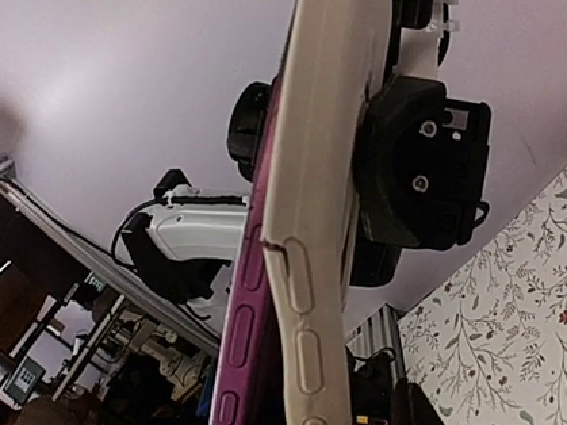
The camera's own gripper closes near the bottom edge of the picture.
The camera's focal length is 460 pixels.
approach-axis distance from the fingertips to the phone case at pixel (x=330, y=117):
9mm.
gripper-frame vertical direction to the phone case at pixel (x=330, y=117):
Up.
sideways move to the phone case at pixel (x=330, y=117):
Left by 3mm.
